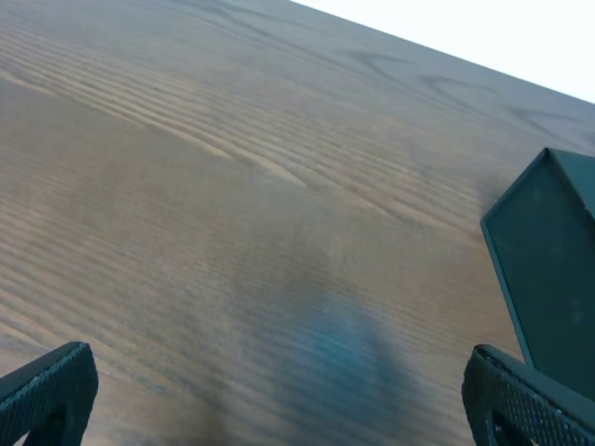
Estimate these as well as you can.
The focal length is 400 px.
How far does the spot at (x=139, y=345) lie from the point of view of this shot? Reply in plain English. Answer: The z-distance from the camera to the spot at (x=139, y=345) is 21.2 cm.
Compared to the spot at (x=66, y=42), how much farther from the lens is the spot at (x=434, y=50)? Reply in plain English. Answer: From the viewpoint, the spot at (x=434, y=50) is farther than the spot at (x=66, y=42) by approximately 18.3 cm.
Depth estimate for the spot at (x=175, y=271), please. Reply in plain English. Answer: The spot at (x=175, y=271) appears at a camera distance of 24.6 cm.
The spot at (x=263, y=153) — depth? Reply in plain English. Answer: As far as I can tell, the spot at (x=263, y=153) is 33.6 cm from the camera.
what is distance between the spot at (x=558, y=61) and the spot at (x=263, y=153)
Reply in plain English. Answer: The distance from the spot at (x=558, y=61) to the spot at (x=263, y=153) is 46.0 cm.
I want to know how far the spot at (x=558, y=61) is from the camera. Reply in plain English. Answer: From the viewpoint of this photo, the spot at (x=558, y=61) is 54.9 cm away.
